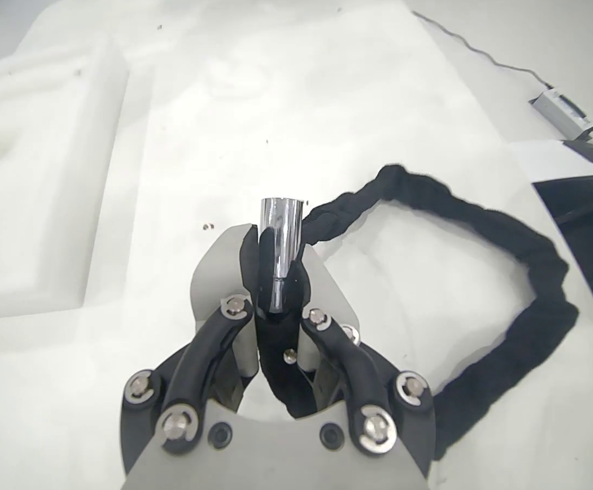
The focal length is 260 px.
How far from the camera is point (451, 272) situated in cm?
19.9

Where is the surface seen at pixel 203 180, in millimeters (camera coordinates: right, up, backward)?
(-85, 59, -235)

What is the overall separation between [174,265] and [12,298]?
4.14 inches

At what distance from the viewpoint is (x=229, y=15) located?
0.36 meters

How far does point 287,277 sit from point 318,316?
0.03 metres

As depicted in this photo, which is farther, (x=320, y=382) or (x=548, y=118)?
(x=548, y=118)

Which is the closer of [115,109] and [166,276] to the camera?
[166,276]

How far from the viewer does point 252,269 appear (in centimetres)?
11.0

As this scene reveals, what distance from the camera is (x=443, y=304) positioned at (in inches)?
7.42

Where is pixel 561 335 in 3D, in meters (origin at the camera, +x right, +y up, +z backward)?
(0.166, -0.056, -0.159)

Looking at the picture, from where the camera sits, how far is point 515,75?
50.64 inches

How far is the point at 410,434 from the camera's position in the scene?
62mm

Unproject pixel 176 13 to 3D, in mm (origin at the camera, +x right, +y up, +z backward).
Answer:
(-178, 348, -368)

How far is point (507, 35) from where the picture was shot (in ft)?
4.73

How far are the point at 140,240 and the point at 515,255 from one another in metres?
0.29

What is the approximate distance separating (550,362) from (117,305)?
30.8 centimetres

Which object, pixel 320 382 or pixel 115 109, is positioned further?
pixel 115 109

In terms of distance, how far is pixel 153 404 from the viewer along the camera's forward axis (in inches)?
2.41

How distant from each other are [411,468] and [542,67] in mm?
2051

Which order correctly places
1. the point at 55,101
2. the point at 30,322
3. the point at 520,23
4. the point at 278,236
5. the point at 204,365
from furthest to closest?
the point at 520,23, the point at 55,101, the point at 30,322, the point at 278,236, the point at 204,365

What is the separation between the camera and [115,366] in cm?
16.5

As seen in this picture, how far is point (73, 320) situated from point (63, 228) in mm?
69

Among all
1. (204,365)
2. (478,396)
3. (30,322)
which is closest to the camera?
(204,365)
